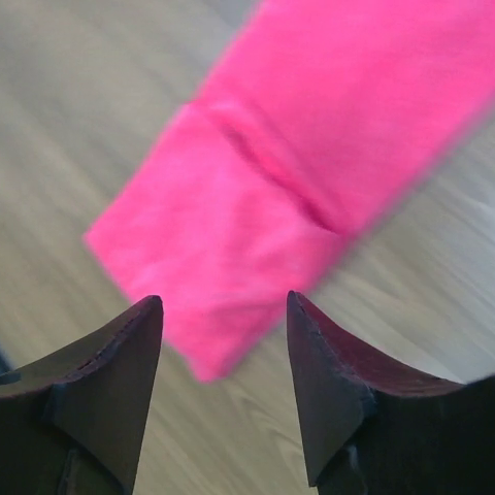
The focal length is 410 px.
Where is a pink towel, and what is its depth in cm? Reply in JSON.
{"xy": [335, 98], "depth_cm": 24.4}
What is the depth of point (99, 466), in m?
0.080
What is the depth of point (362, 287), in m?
0.254
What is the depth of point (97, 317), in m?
0.356
